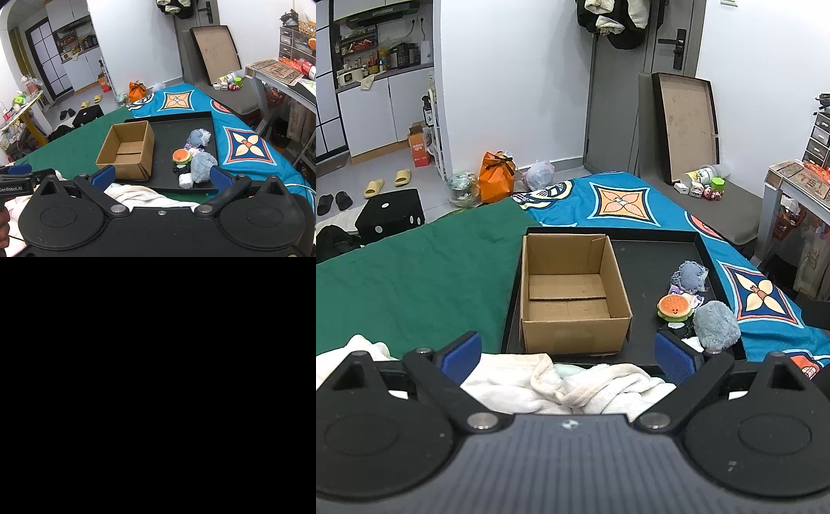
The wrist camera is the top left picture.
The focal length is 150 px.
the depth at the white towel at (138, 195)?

36.1 cm

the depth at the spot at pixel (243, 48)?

83.0 cm

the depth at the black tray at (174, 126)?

63.3 cm

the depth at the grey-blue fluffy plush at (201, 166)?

38.0 cm

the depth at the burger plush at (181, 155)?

45.7 cm

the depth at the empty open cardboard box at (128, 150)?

56.8 cm

